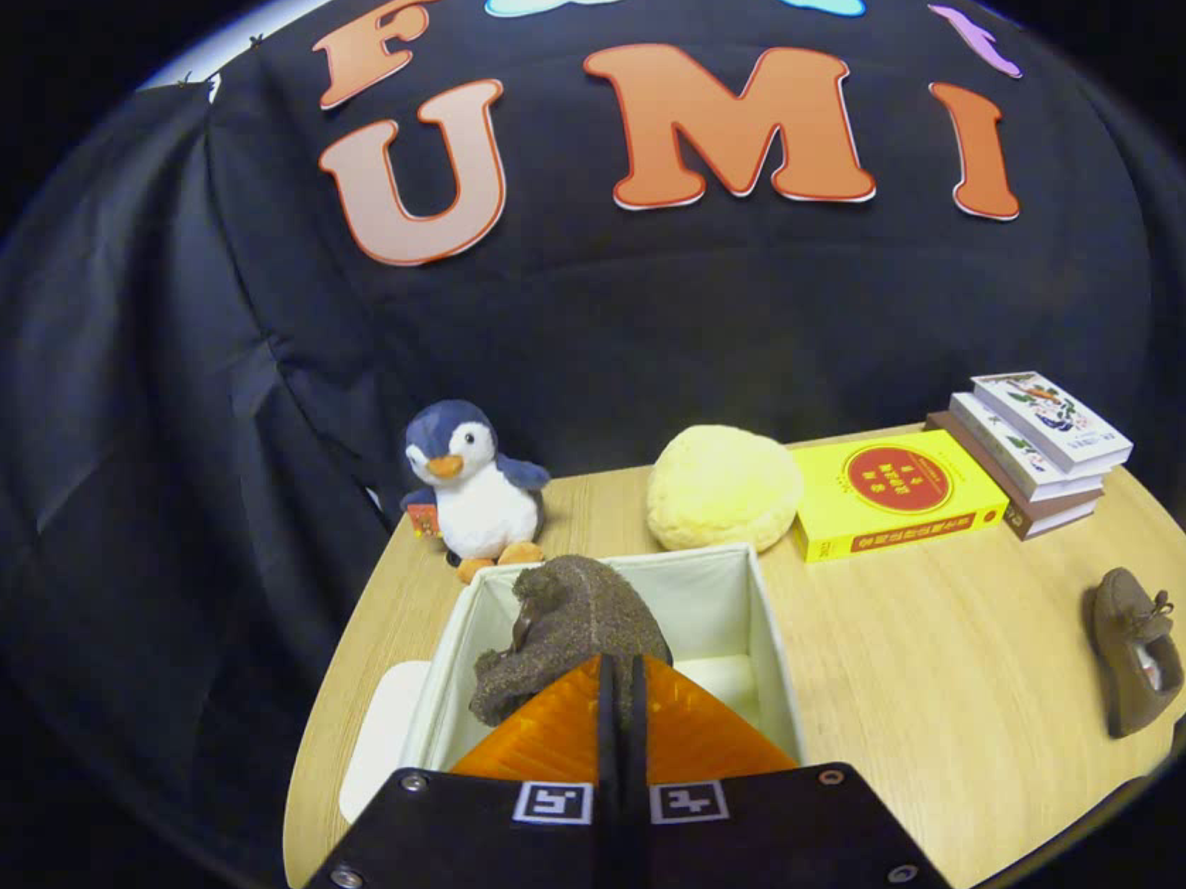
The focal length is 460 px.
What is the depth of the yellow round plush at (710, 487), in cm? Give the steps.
Actual size ≈ 15.3 cm
Edge pixels: (648, 486), (803, 489)
Apparent size = √((803 - 648)² + (489 - 486)²) = 155 px
Distance = focal length · actual size / apparent size = 460 · 15.3 / 155 = 45.4 cm
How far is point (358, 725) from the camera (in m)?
0.324
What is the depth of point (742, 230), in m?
0.516
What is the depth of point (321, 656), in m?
0.706
